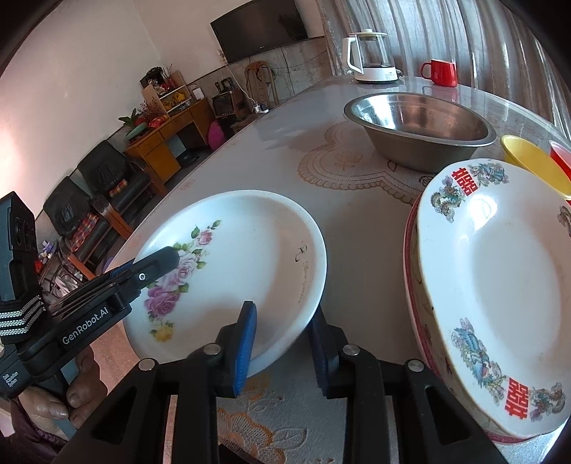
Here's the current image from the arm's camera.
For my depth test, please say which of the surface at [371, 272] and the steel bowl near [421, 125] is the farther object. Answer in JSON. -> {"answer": "steel bowl near [421, 125]"}
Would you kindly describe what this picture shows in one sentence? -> A black gripper is at a white bowl with a floral pattern on a table, with more bowls, a red mug and a glass coffee pot nearby, and chairs and a wooden desk in the background.
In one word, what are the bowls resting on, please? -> Table
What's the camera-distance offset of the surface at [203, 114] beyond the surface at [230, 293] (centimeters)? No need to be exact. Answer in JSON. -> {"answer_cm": 218}
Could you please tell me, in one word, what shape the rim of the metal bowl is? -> Round
